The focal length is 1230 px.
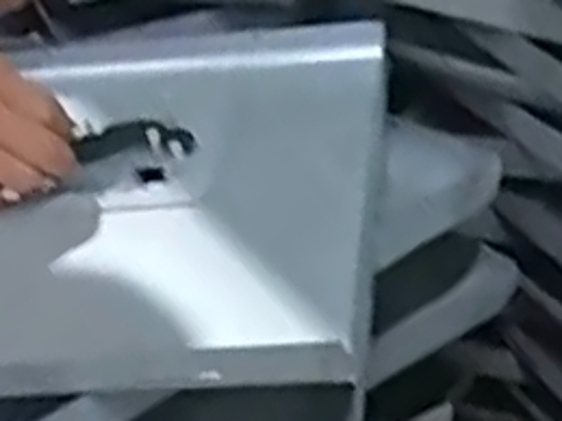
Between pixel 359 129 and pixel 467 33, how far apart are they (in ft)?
0.394

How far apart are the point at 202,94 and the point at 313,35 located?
0.087 m

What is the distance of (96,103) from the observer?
2.618ft

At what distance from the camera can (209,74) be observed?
0.790m

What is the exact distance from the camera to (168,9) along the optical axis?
0.919 meters

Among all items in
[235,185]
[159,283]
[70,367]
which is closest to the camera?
[70,367]

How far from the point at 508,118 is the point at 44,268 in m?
0.317

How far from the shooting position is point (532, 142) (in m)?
0.769

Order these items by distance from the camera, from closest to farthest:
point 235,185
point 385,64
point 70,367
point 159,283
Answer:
point 70,367 < point 159,283 < point 235,185 < point 385,64

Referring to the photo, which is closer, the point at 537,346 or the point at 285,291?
the point at 285,291

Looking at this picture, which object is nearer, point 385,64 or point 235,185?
point 235,185

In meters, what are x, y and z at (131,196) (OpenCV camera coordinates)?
(-0.085, -0.008, 0.701)

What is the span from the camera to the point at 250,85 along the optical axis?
781 mm

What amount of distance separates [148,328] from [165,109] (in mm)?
218

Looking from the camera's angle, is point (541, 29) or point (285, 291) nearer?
point (285, 291)

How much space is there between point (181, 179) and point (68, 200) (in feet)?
0.217

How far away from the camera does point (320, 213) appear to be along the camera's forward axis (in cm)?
66.1

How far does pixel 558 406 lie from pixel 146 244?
0.327 meters

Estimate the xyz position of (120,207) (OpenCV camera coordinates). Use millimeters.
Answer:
(-90, -2, 691)

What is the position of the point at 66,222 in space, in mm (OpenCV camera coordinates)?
(-120, 7, 684)

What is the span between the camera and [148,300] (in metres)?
0.608

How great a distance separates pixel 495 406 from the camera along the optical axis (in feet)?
2.884

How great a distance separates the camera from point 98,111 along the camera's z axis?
2.604ft
